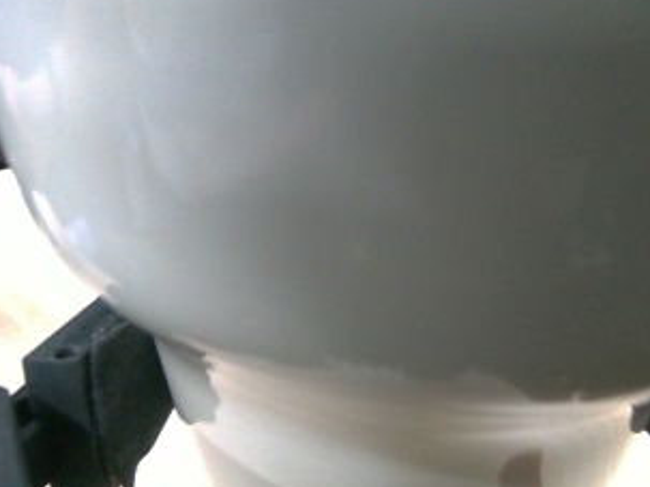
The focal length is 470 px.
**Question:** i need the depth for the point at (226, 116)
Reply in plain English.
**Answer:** The photo places the point at (226, 116) at a depth of 0.044 meters.

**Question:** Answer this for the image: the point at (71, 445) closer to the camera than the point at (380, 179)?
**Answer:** no

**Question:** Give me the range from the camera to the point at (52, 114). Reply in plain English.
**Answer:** From the viewpoint of this photo, the point at (52, 114) is 0.052 meters away.

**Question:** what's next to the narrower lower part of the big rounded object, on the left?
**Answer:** a black gripper part

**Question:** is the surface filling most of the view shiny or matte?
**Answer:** shiny

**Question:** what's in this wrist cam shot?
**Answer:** A close-up of a glossy grey-white rounded object, possibly ceramic, with a narrower lower part and a black gripper part at the lower left.

